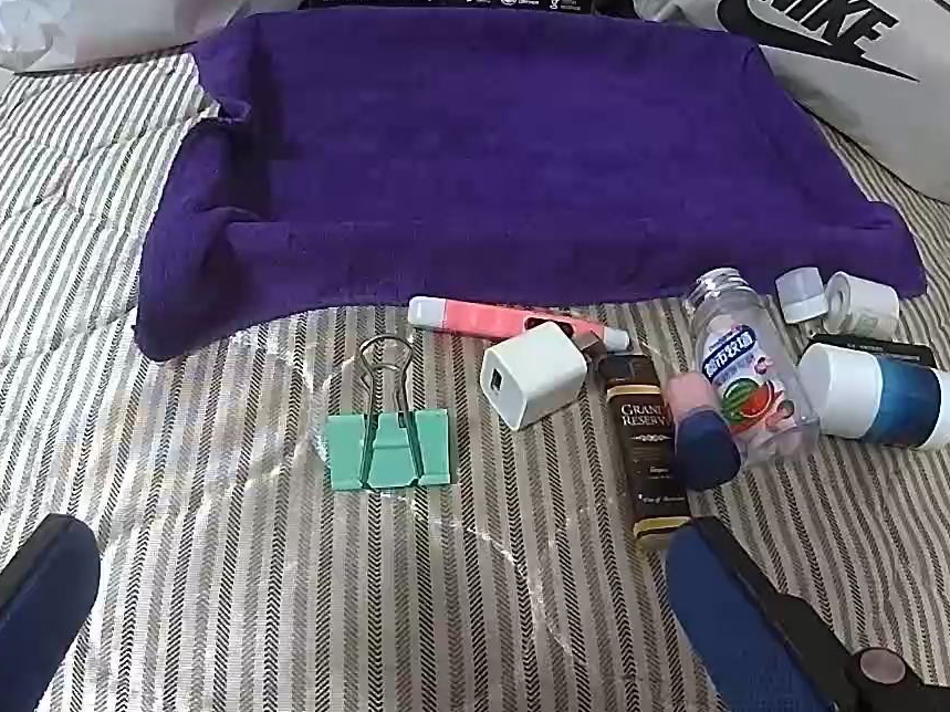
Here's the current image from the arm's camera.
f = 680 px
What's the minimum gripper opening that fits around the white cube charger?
39 mm.
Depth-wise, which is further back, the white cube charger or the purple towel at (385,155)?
The purple towel.
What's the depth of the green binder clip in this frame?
231 mm.
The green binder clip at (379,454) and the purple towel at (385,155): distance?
176 mm.
